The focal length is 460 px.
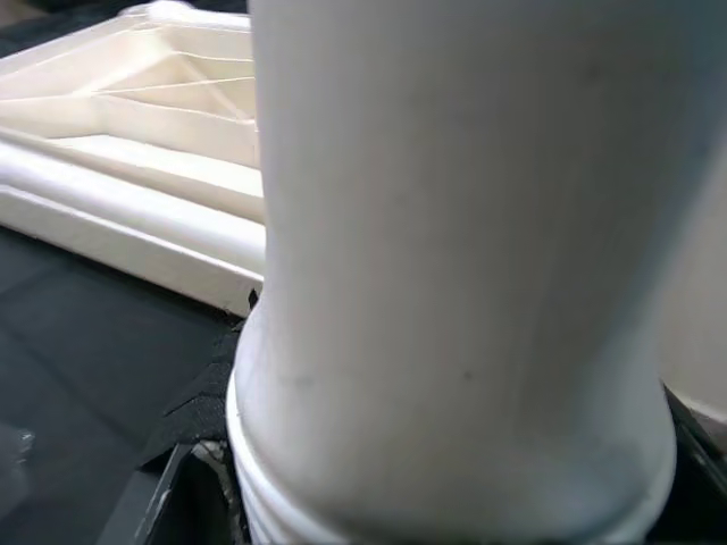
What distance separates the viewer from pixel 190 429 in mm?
63

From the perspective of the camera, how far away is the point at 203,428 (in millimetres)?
62

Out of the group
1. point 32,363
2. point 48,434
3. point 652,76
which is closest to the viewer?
point 652,76

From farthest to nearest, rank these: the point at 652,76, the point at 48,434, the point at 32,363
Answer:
the point at 32,363, the point at 48,434, the point at 652,76

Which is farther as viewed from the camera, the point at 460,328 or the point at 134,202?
the point at 134,202

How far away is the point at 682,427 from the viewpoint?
2.51 inches

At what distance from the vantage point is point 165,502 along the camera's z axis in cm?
5.6

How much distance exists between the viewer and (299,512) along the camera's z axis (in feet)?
0.186

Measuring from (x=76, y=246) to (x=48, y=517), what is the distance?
5.27 inches

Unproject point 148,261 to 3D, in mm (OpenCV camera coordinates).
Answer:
(-104, -5, 219)

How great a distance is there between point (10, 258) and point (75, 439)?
0.470 feet

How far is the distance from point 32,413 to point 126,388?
39 mm

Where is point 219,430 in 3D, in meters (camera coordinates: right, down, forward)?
(-0.020, 0.021, 0.062)

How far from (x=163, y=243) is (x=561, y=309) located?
199 millimetres

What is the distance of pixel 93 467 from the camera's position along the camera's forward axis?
173 mm

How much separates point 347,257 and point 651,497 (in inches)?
2.08

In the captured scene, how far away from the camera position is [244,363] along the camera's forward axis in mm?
70

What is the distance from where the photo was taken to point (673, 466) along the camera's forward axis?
6.4 centimetres

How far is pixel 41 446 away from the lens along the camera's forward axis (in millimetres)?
181

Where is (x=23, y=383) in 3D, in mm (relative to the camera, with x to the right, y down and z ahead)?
(-154, 50, 206)

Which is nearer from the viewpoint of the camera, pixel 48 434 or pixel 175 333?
pixel 48 434

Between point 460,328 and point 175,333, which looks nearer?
point 460,328

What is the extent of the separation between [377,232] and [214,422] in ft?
0.118
